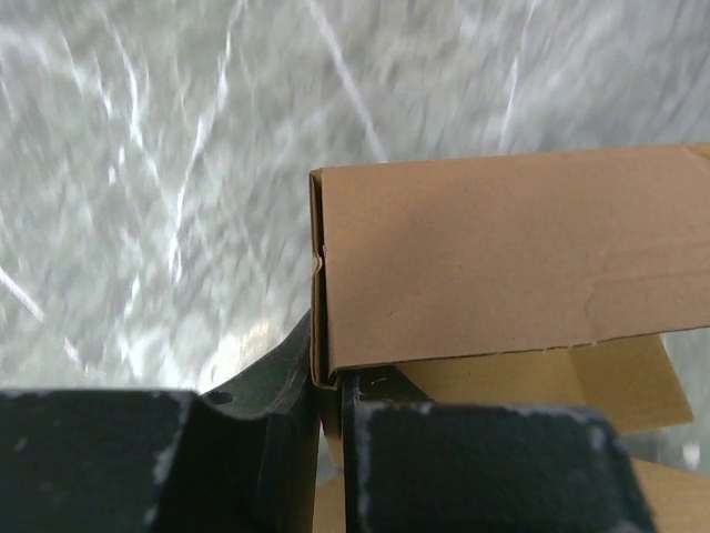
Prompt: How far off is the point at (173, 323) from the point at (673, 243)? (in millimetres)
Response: It comes to 192 mm.

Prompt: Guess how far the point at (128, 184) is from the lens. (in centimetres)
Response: Approximately 20.9 cm.

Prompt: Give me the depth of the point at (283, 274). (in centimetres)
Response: Estimated at 20.6 cm.

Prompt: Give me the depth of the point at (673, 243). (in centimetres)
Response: Somewhere near 10.4 cm.

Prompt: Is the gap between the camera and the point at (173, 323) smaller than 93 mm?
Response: no

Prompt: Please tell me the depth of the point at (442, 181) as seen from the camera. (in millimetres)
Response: 116 mm from the camera.

